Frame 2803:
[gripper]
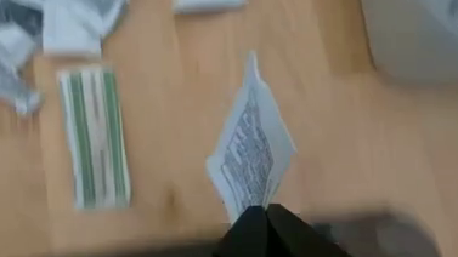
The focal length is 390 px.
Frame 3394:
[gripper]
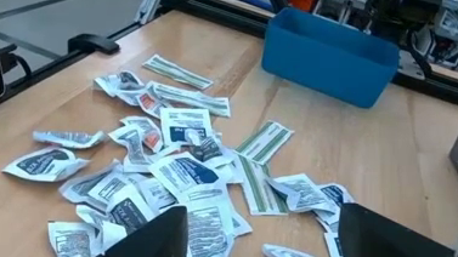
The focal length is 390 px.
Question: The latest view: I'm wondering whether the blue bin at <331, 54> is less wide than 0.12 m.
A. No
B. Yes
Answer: A

